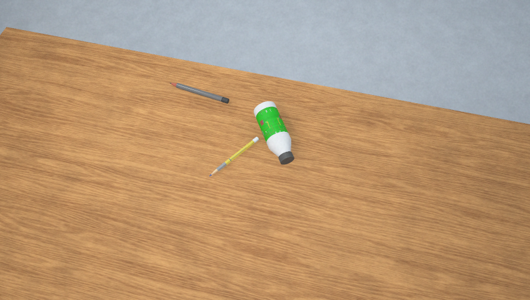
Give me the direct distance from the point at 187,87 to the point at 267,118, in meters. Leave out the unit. 0.215
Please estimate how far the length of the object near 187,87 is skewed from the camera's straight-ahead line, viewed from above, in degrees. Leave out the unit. 70
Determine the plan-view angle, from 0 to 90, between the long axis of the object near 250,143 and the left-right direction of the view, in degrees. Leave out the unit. 42
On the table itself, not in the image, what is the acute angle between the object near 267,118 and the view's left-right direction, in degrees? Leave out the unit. 70
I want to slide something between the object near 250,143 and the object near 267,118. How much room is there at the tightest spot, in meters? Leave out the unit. 0.013
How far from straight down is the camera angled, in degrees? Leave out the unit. 28
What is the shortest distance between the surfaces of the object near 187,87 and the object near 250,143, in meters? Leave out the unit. 0.110
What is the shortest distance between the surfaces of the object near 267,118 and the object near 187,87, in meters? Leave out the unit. 0.072
